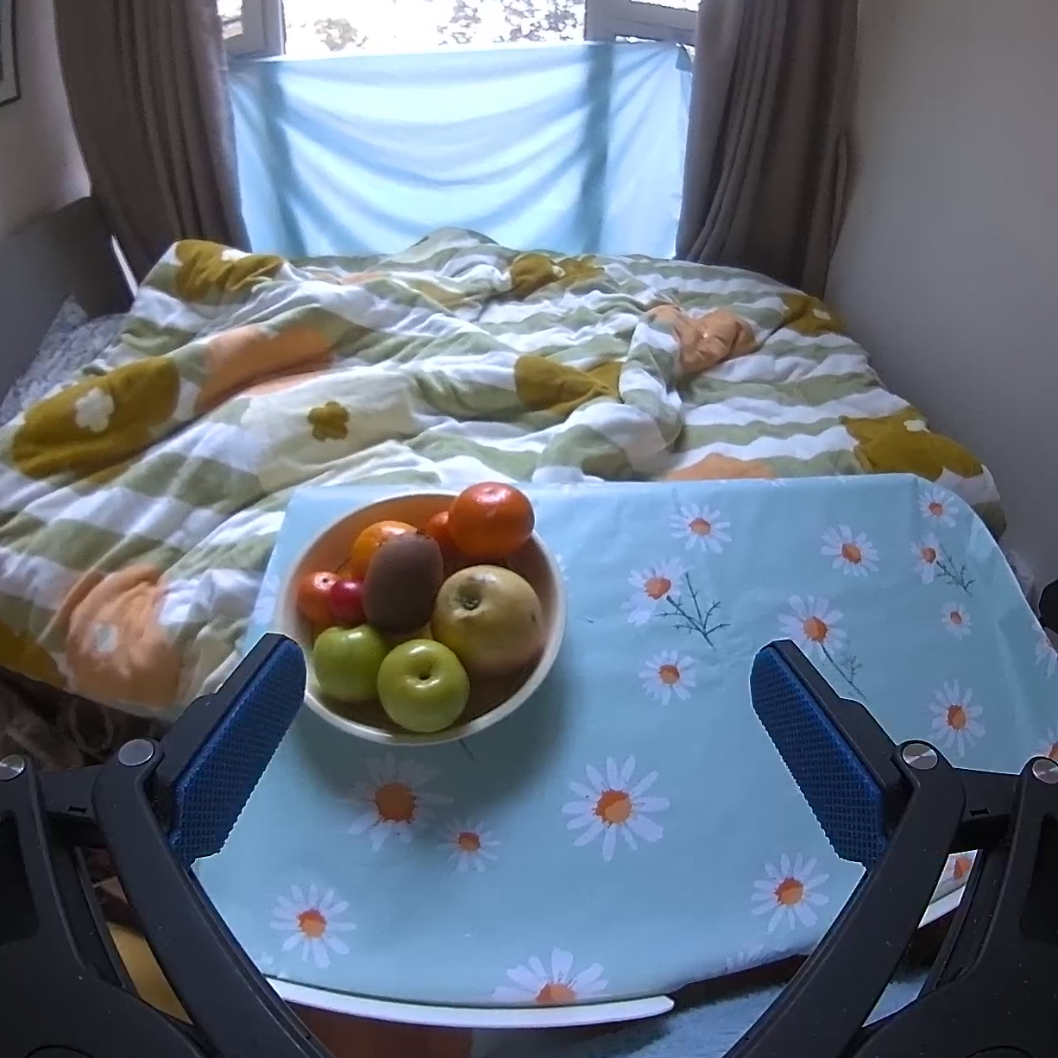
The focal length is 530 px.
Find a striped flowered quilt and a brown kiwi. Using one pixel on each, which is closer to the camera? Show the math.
Striped flowered quilt: pixel (449, 393), depth ≈ 82.4 cm
Brown kiwi: pixel (403, 582), depth ≈ 31.6 cm
Comparison: 31.6 < 82.4
Closer: brown kiwi
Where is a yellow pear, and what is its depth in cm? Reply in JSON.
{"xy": [488, 621], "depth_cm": 30.2}
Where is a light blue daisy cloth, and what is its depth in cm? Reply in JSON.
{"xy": [708, 738], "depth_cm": 31.2}
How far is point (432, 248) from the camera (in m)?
1.224
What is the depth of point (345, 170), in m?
1.276
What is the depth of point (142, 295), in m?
0.846
